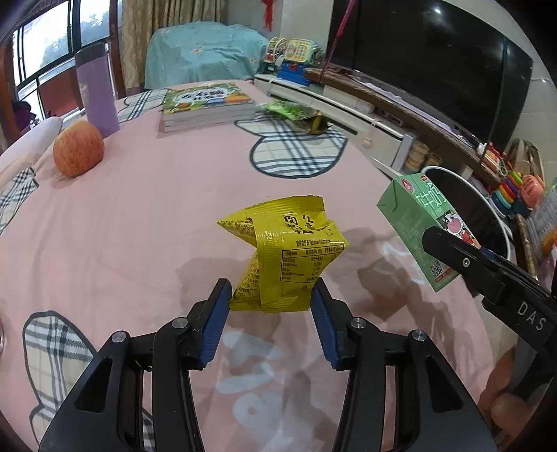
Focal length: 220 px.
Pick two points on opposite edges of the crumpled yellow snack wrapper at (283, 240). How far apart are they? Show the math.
Physical size ≈ 6.4 cm
Opposite edges: (277, 198), (294, 311)
Size in the image = √((294 − 277)² + (311 − 198)²) = 114 px
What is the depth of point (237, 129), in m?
0.310
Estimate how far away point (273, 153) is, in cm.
27.2
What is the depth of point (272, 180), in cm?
23.7
